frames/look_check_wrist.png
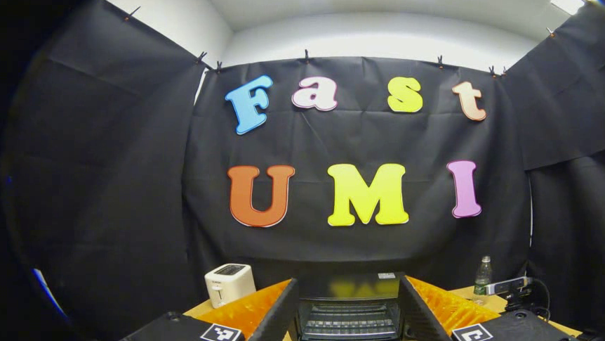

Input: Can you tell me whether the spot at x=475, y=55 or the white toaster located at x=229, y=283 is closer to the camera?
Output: the white toaster located at x=229, y=283
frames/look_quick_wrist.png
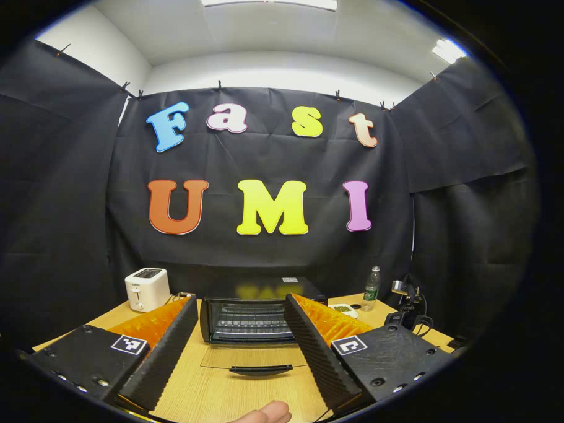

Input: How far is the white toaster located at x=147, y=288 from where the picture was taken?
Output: 49.5 centimeters
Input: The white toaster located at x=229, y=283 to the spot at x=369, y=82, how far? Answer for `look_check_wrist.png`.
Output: 117.0 centimeters
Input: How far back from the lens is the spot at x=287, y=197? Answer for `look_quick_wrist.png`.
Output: 93.3 centimeters
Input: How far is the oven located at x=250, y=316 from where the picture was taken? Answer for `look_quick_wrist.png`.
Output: 55.5 centimeters
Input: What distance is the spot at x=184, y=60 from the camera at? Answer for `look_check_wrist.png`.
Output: 96.5 centimeters
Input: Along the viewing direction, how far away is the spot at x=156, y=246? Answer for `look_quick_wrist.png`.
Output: 75.3 centimeters
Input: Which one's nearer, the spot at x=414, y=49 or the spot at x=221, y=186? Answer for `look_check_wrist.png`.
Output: the spot at x=221, y=186
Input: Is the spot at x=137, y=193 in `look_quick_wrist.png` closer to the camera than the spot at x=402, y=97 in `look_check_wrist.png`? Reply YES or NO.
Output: YES
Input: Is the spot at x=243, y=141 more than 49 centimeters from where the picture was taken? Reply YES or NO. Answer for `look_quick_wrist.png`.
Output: YES
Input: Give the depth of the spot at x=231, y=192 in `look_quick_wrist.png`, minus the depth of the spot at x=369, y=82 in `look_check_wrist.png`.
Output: -16.6 centimeters
